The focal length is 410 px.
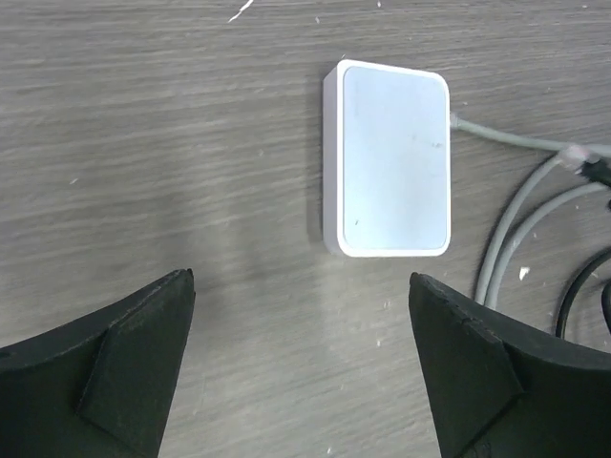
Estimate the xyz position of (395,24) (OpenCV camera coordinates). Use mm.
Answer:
(55, -125, 252)

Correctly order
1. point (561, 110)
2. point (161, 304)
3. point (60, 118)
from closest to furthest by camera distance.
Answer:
point (161, 304) → point (60, 118) → point (561, 110)

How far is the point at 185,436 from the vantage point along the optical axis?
20.6 centimetres

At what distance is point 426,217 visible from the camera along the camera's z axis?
0.747ft

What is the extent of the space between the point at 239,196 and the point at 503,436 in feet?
0.551

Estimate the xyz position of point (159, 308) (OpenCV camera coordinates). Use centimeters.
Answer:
(-4.1, 2.2, 11.6)

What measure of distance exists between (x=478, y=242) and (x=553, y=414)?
0.710 feet

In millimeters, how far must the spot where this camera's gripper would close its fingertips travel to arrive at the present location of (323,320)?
89

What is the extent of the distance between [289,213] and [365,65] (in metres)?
0.088

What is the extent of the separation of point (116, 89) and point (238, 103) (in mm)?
59

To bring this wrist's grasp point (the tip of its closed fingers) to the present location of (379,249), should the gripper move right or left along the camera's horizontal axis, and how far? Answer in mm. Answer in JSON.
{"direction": "right", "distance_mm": 41}

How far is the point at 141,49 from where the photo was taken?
206mm

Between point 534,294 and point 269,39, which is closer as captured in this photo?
point 269,39

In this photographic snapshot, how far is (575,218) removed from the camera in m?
0.293

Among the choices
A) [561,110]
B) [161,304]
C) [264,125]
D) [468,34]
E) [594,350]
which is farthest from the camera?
[561,110]

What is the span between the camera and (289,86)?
0.752 feet

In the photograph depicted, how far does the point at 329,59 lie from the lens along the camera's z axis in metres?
0.237

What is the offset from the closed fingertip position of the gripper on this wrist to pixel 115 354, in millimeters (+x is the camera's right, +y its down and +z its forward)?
(-39, 8, -60)

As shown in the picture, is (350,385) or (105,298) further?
(350,385)

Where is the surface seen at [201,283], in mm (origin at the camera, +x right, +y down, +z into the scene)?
(-53, 28, 211)

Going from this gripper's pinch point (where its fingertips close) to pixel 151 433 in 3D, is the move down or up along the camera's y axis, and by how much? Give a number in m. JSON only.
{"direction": "down", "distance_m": 0.036}

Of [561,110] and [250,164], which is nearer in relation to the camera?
[250,164]

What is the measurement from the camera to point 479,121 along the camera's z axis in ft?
0.884

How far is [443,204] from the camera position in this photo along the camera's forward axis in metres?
0.231

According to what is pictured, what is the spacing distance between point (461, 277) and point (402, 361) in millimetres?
65

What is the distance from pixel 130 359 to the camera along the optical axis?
96 millimetres

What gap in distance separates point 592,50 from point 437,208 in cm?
19.9
